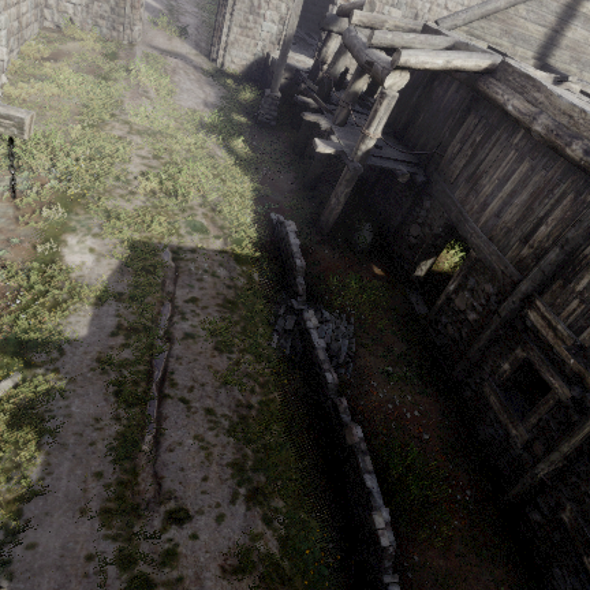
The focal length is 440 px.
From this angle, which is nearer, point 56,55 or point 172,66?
point 56,55

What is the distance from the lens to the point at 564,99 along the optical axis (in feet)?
26.8

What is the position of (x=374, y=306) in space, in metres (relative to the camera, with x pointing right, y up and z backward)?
(2.00, -0.27, -11.01)

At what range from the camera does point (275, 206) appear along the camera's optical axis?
12.7 meters

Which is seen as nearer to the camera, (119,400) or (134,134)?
(119,400)

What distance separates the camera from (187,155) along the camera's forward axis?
13045mm

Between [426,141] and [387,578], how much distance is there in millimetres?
10318

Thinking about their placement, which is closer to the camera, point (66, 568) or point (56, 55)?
point (66, 568)

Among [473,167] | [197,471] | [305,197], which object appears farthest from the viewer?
[305,197]

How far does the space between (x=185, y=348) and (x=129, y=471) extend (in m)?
2.38

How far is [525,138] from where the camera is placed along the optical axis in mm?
8867

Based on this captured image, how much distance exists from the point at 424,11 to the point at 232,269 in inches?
731

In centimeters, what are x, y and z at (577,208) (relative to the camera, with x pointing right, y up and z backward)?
(489, 152, -756)

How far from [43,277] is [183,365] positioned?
3254mm

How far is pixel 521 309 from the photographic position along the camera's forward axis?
8.24 m

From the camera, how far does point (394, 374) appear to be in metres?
9.54

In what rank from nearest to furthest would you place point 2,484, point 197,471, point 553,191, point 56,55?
point 2,484, point 197,471, point 553,191, point 56,55

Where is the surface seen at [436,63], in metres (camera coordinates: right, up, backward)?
(3.16, 5.19, -9.58)

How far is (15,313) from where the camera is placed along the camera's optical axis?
24.7 ft

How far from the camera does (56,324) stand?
756cm

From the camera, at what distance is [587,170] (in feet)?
24.3

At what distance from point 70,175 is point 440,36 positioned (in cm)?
1033

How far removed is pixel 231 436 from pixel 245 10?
59.4 ft
